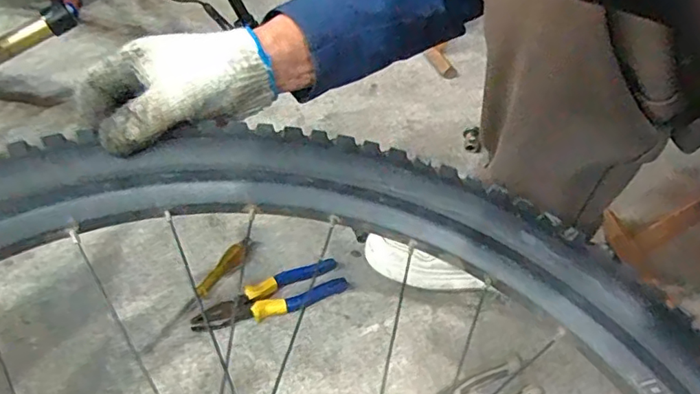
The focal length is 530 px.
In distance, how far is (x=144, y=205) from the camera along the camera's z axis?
35.6 cm

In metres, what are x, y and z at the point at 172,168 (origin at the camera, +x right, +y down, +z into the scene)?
(-0.123, -0.020, 0.369)

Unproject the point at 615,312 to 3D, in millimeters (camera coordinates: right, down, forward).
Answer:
(174, 75, 350)

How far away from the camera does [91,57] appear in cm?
110.2

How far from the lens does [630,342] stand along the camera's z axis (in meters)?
0.340

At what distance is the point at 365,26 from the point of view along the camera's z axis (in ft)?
1.412

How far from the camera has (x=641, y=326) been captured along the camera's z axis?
342 mm

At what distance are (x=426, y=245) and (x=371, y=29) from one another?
0.599 ft

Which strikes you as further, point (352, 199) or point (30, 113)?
point (30, 113)

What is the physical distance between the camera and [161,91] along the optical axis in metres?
0.362

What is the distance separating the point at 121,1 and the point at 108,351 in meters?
0.923

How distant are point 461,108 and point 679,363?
2.301ft

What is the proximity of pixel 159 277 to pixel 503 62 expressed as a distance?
522 mm

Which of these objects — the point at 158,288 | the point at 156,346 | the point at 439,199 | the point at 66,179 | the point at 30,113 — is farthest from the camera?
the point at 30,113

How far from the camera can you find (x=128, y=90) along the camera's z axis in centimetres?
39.9

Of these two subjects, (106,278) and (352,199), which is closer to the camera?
(352,199)

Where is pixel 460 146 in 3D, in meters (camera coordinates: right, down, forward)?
(0.185, -0.084, 0.896)

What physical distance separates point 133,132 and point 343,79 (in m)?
0.187

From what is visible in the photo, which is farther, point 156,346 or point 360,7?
point 156,346

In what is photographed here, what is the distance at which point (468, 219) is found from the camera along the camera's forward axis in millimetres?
387

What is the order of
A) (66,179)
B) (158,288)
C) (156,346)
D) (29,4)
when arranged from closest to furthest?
(66,179)
(156,346)
(158,288)
(29,4)

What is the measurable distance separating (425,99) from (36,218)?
77.8 centimetres

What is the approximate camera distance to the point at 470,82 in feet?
3.441
